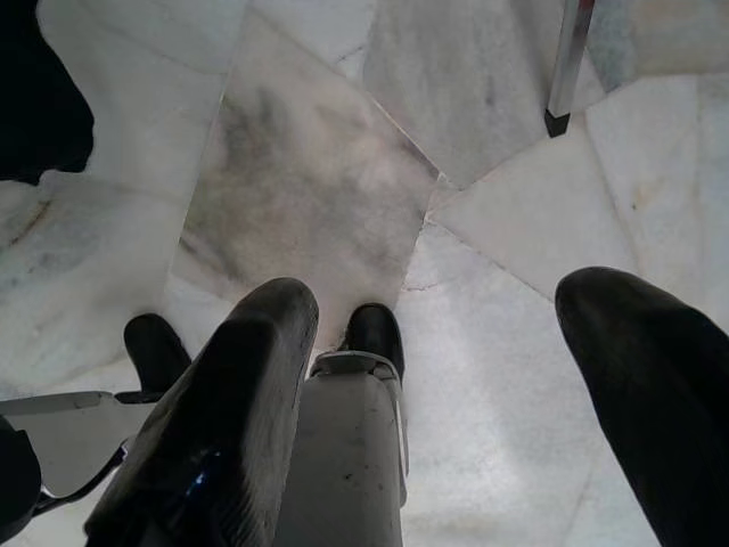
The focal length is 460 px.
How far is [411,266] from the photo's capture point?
604 mm

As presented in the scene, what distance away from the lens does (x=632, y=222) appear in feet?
1.969

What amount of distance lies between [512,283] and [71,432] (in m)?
0.505

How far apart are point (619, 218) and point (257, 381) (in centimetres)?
64.6

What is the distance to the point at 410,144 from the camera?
591 mm

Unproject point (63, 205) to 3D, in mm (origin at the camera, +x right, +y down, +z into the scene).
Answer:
(-384, -83, 594)

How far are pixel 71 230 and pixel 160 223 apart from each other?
0.376 feet

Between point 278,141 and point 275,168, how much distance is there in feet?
0.110

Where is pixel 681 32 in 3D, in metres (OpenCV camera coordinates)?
(0.401, -0.297, 0.574)

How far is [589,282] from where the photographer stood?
9.2 cm

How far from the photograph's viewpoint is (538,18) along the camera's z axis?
0.568 metres

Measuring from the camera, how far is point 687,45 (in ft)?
1.889

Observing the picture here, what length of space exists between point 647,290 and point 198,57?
62.6cm

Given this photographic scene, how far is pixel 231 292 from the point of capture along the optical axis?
2.015ft

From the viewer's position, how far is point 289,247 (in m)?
0.605

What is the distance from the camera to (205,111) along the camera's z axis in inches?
23.21

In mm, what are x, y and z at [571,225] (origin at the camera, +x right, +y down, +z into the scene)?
(273, -59, 600)

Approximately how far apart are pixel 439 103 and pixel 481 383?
1.215 ft
